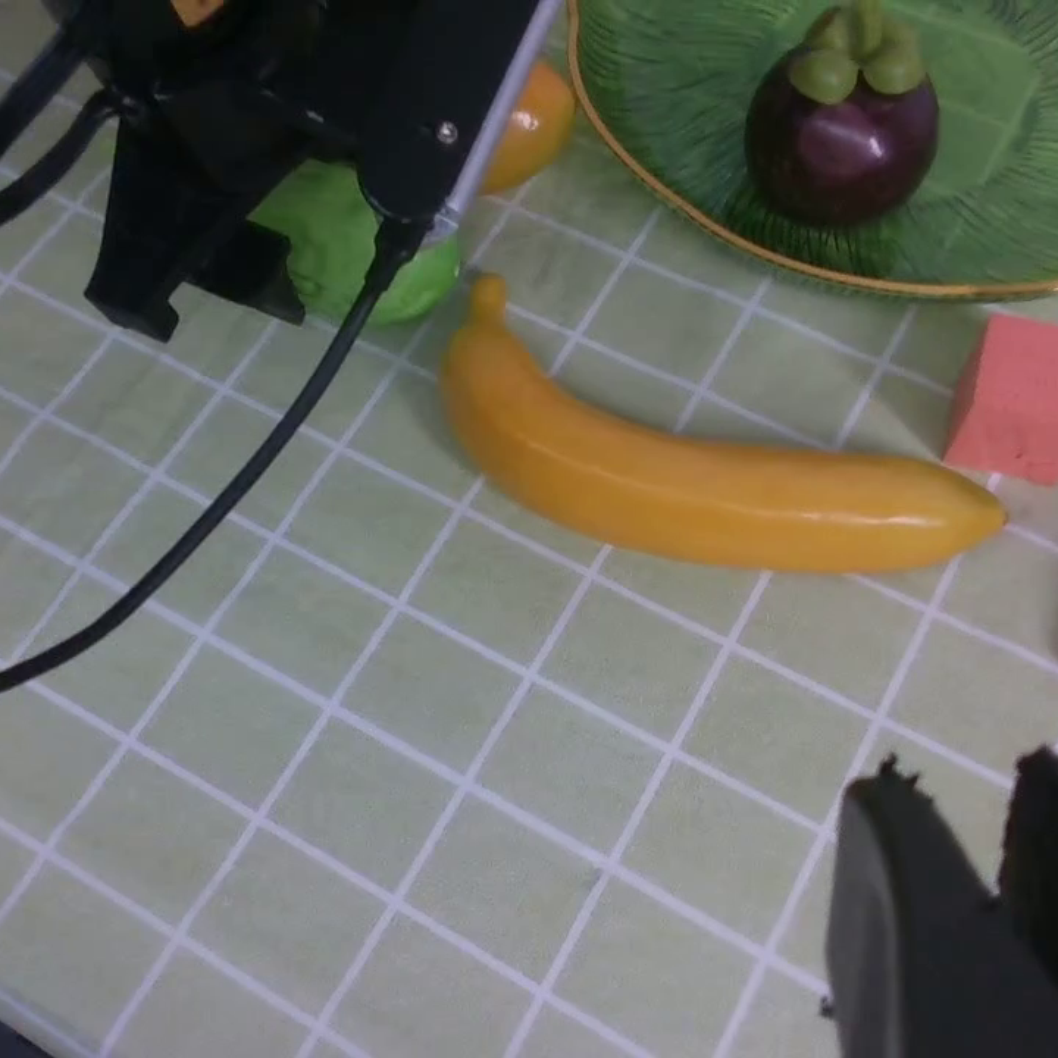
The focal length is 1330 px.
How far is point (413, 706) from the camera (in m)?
0.41
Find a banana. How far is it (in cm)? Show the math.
Location: (695, 501)
Edges: (444, 364), (918, 566)
Span in pixels = √((918 - 444)² + (566 - 364)²) = 515 px
Real span ≈ 16.1 cm
Depth = focal length · real span / span in pixels = 1330 · 16.1 / 515 = 41.6 cm
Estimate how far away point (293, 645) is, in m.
0.42
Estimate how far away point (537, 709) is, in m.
0.41
